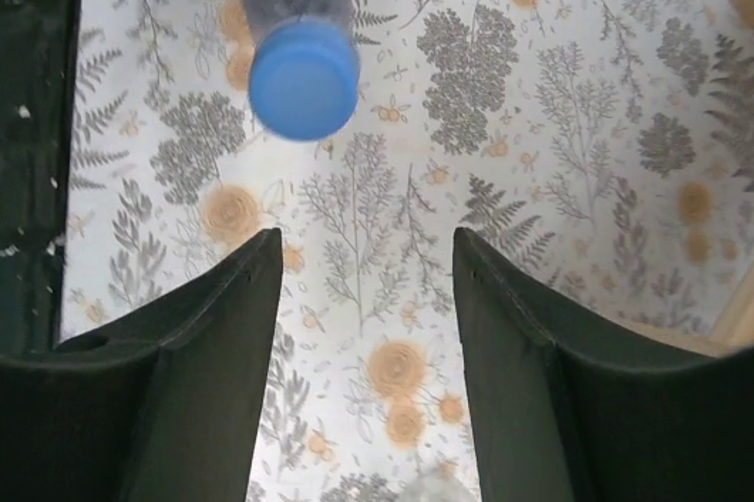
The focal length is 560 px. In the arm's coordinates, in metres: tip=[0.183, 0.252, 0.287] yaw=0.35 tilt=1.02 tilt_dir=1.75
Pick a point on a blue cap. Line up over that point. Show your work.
Blue cap: pixel (303, 81)
Where the gripper would land: (275, 242)
Error right in the picture ≈ -0.016 m (measured in the arm's xy plane; from this camera angle, the point appears right of the landing spot)
Error up in the picture ≈ 0.045 m
Picture right, in the arm's axes = (cos(yaw), sin(yaw)) = (cos(0.35), sin(0.35)) = (0.939, 0.343)
Picture up, in the arm's axes = (-sin(yaw), cos(yaw)) = (-0.343, 0.939)
Move = error right × picture right + error up × picture up = -0.016 × (0.939, 0.343) + 0.045 × (-0.343, 0.939) = (-0.030, 0.037) m
Goal = tip + move = (0.183, 0.252) + (-0.030, 0.037) = (0.153, 0.289) m
Distance to move = √((-0.030)² + 0.037²) = 0.048 m
Already lined up (within 0.02 m)? 0.048 ≥ 0.02, so no
